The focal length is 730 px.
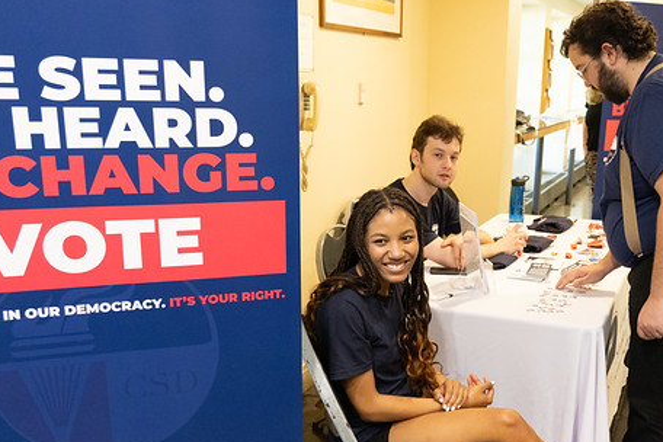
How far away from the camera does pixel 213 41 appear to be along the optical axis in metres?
1.22

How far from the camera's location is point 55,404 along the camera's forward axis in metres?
1.25

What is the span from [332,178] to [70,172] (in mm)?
2642

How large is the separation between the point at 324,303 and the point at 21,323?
0.74 m

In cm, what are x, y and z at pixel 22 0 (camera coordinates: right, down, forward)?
(-44, -31, 114)

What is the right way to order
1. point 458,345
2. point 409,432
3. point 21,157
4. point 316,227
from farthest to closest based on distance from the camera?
point 316,227, point 458,345, point 409,432, point 21,157

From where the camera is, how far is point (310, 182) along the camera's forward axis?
359 centimetres

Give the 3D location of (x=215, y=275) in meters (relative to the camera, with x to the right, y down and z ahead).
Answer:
(-0.20, 0.10, 1.28)

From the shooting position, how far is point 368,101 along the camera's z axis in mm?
4098

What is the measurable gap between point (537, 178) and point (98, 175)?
6.96 m

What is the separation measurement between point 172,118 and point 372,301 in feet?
2.55

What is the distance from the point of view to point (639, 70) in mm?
2010

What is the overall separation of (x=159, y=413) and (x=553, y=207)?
7.62 meters

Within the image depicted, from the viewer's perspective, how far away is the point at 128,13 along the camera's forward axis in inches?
46.6

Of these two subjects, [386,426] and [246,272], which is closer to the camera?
[246,272]

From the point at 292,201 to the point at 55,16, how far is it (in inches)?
17.9

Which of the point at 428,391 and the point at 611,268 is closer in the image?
the point at 428,391

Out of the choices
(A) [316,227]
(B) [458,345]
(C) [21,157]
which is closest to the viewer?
(C) [21,157]

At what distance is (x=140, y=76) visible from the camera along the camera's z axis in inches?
47.3

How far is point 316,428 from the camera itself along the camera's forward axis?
2.94 meters

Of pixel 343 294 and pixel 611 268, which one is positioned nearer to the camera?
pixel 343 294

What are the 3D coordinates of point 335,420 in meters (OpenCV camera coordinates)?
(0.01, 0.45, 1.64)

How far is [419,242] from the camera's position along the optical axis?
1852 millimetres
